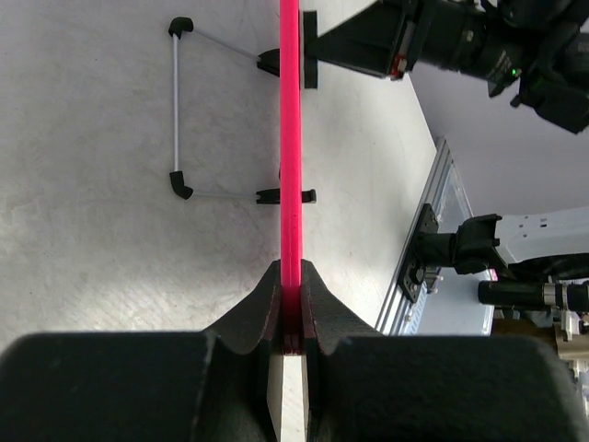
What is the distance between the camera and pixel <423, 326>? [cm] 68.0 cm.
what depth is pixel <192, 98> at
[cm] 32.3 cm.
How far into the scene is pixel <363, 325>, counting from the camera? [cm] 8.3 cm.
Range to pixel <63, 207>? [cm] 24.1 cm.
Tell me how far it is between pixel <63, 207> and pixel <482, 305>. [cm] 103.6 cm.
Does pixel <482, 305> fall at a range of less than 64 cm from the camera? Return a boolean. False
